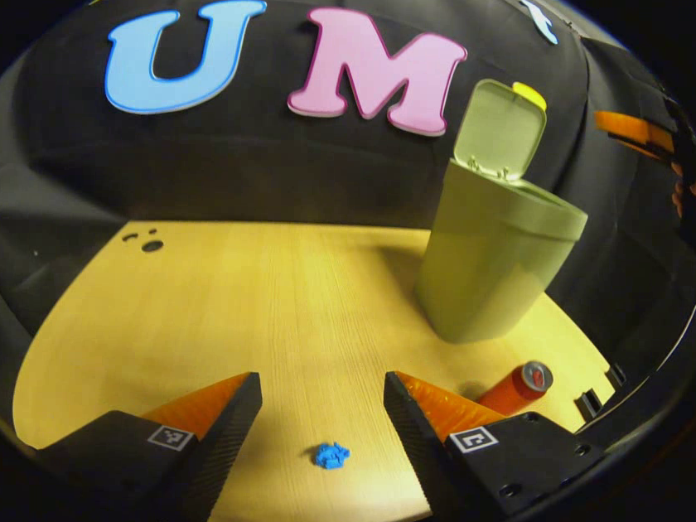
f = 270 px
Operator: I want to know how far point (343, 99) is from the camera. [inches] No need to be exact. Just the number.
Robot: 17
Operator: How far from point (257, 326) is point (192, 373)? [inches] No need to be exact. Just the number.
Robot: 5
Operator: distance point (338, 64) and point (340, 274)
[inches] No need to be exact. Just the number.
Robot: 19
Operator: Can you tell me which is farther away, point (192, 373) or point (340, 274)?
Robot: point (340, 274)
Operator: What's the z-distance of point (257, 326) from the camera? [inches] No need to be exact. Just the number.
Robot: 15
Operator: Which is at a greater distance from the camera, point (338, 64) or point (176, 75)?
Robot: point (338, 64)
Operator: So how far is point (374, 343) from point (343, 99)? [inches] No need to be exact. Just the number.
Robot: 20
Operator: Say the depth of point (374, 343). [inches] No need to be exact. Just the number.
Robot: 15
